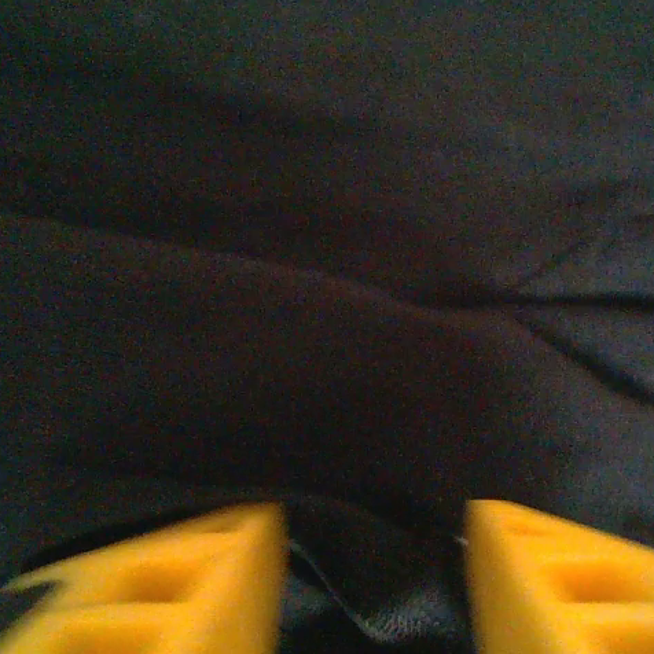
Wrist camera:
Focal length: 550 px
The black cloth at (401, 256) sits 0.056 meters from the gripper's fingertips.
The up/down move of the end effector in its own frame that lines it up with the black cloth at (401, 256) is 0.033 meters up.
